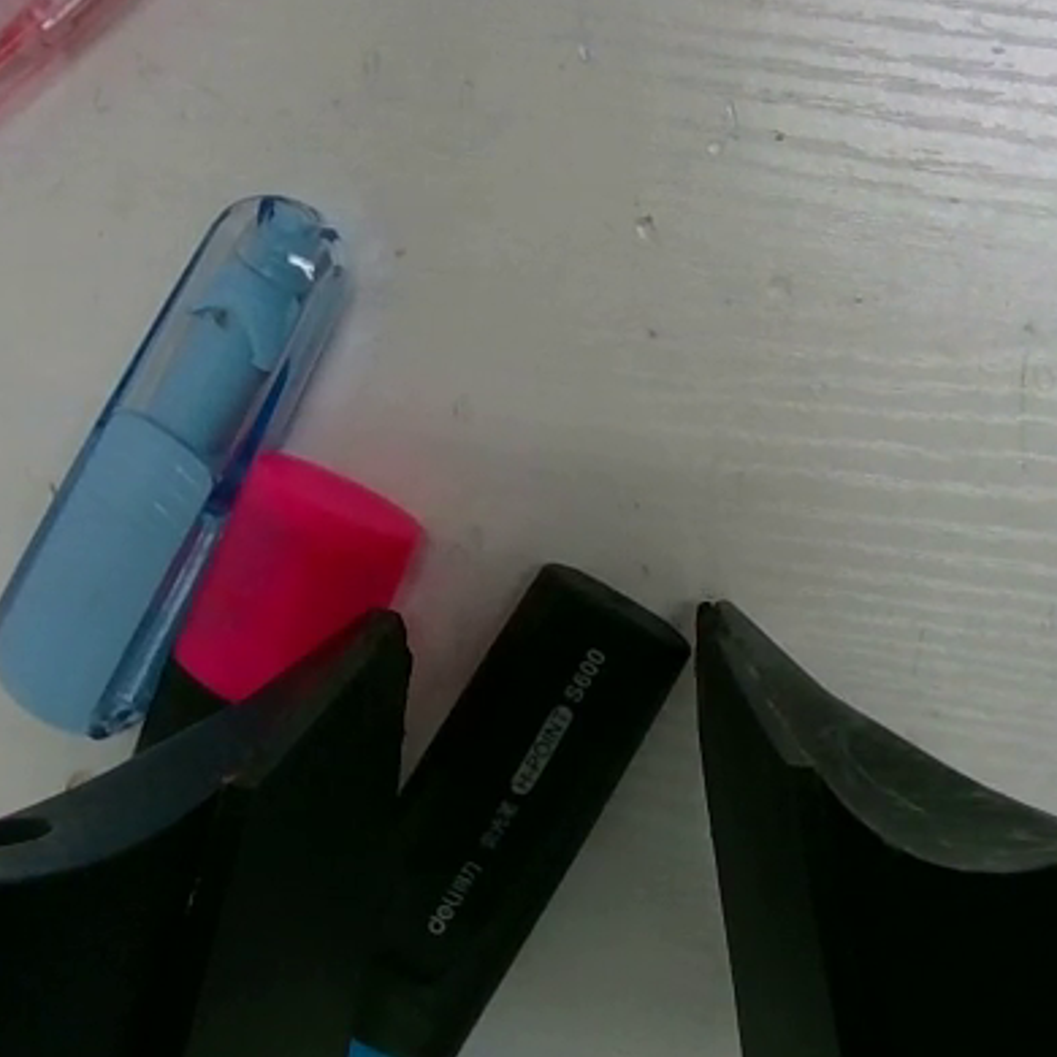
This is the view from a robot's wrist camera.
To reach the pink cap at (315, 551), which way would the blue cap at (90, 605) need to slide across the image, right or left?

right

Does the blue cap at (90, 605) have a width below 0.01 meters?

No

